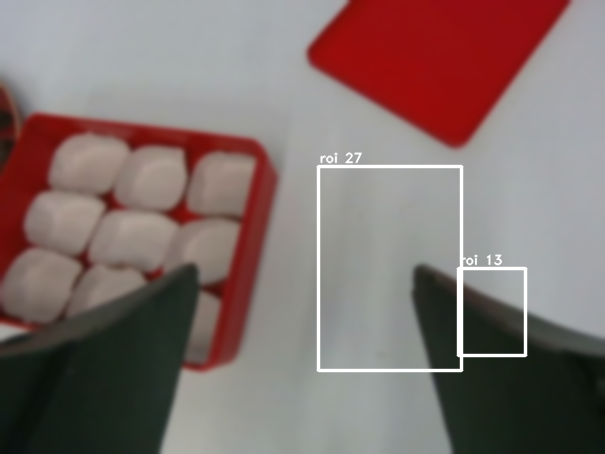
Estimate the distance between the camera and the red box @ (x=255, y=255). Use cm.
34.8 cm
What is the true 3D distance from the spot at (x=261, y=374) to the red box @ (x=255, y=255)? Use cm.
10.7 cm
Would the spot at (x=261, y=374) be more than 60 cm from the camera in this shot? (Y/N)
N
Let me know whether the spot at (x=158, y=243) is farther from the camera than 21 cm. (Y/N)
Y
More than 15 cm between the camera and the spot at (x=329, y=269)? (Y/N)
Y
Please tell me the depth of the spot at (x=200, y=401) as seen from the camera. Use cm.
33.3 cm
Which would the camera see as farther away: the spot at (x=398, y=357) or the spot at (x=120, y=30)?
the spot at (x=120, y=30)
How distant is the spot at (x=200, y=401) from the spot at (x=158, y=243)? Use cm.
15.3 cm
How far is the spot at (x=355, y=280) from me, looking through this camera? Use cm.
34.3 cm
